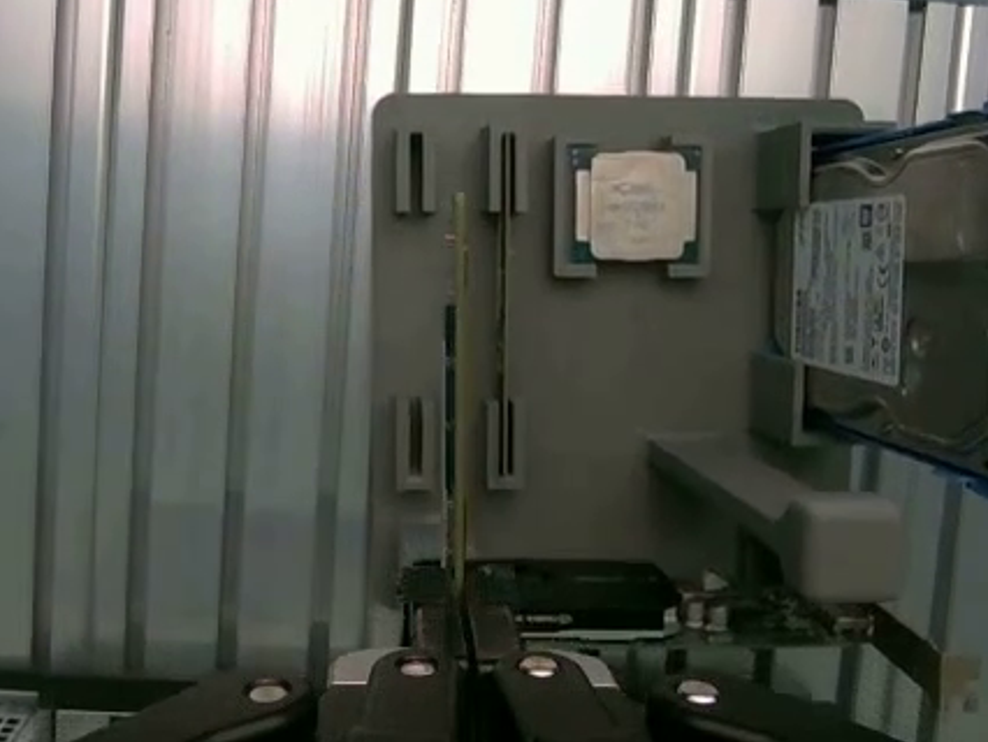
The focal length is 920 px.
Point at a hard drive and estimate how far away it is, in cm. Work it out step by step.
Location: (931, 302)
Edges: (938, 124), (938, 462)
Size in pixels = 462 - 124 = 338 px
Actual size ≈ 10.4 cm
Depth = focal length * actual size / size in pixels = 920 * 10.4 / 338 = 28.3 cm
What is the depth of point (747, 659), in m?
0.404
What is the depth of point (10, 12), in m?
0.372
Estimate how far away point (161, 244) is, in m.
0.381
